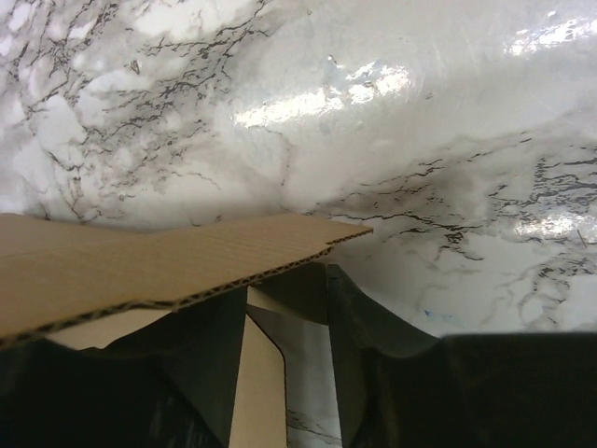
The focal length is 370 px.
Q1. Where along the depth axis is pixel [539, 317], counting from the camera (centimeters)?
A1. Maybe 12.4 cm.

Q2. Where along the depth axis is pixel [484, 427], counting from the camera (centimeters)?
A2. Maybe 2.9 cm.

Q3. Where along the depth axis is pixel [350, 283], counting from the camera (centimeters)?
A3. Maybe 12.0 cm.

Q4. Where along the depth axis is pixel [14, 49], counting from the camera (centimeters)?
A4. Maybe 20.5 cm.

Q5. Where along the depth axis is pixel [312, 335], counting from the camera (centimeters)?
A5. Maybe 17.1 cm.

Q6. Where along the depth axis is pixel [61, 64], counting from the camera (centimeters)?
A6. Maybe 19.2 cm.

